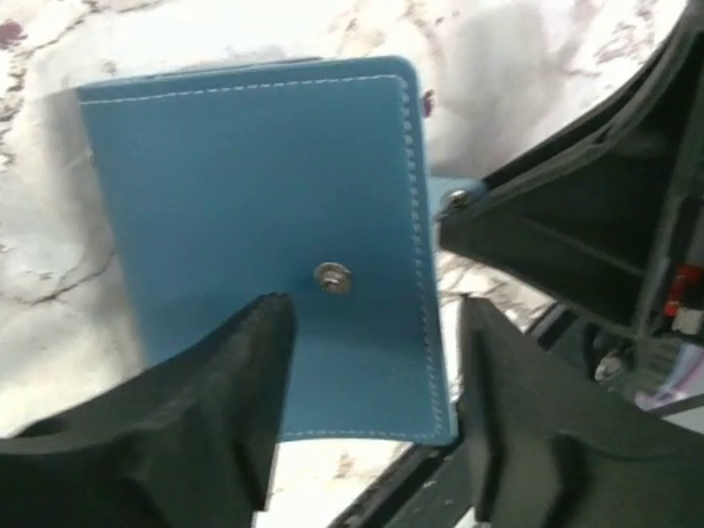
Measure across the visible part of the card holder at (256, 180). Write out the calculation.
Actual size ≈ 7.8 cm
Opposite edges: (125, 278), (432, 245)
Size in pixels = sqrt((432 - 125)^2 + (278 - 245)^2) = 309 px
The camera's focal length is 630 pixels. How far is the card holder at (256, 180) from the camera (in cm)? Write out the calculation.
Distance from the camera = focal length * actual size / size in pixels = 630 * 7.8 / 309 = 15.9 cm
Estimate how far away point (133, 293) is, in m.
0.16
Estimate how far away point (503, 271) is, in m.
0.23
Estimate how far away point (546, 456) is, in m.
0.07
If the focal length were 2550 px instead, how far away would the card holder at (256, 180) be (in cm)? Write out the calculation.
Distance from the camera = focal length * actual size / size in pixels = 2550 * 7.8 / 309 = 64.4 cm
